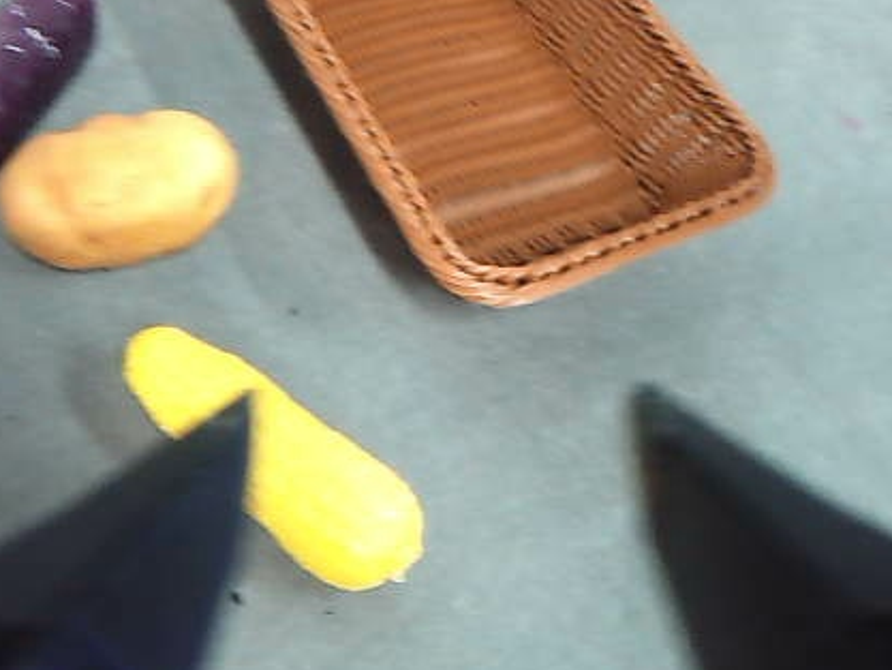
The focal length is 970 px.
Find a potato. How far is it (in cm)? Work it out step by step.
Pixel: (114, 189)
Endpoints: (2, 222), (239, 154)
Span in the image = sqrt((239 - 2)**2 + (222 - 154)**2) = 247 px
Physical span ~ 9.6 cm
Depth = focal length * physical span / span in the image = 970 * 9.6 / 247 = 37.7 cm
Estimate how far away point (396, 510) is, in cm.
34.9
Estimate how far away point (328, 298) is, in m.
0.441
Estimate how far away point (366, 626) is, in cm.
36.4
